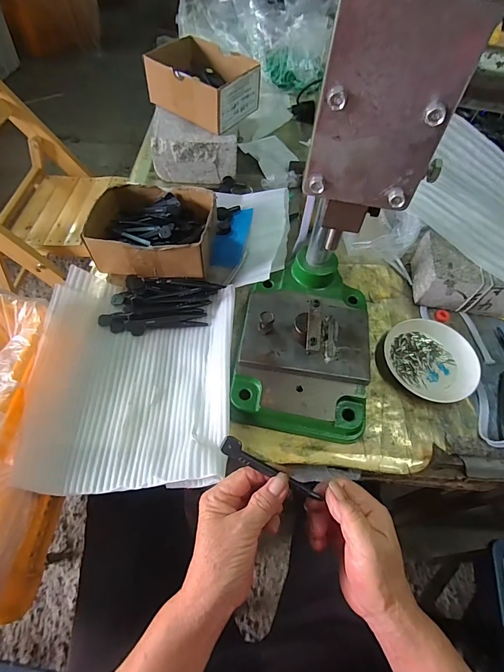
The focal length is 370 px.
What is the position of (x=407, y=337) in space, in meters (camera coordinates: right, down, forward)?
(0.212, 0.002, 0.504)

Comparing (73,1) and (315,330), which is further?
(73,1)

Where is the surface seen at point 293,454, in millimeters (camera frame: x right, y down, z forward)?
(46, 131, 409)

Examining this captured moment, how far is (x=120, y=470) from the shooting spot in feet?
1.237

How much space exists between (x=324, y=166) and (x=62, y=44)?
103.99 inches

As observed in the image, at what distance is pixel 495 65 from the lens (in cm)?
22.9

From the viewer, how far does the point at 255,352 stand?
0.425m

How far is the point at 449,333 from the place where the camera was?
49.7 centimetres

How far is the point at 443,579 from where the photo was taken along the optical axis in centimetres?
78.8

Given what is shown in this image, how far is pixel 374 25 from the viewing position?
0.614ft

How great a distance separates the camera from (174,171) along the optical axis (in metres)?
0.643

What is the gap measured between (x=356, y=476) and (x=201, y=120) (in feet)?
1.920

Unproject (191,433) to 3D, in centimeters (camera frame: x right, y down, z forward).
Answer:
(-6.5, 10.5, 40.2)

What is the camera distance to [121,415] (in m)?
0.420

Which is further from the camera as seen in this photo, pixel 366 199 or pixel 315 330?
pixel 315 330

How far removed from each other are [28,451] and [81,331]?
0.152 metres

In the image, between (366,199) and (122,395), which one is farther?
(122,395)

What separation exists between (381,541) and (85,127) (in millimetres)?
2232

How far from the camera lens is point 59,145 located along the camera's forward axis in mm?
1018

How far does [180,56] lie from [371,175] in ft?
1.922

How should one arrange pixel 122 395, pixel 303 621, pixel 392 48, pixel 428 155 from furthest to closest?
pixel 122 395 → pixel 303 621 → pixel 428 155 → pixel 392 48

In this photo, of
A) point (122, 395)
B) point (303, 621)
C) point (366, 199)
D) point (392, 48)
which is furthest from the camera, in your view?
point (122, 395)

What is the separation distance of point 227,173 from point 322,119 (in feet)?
1.496
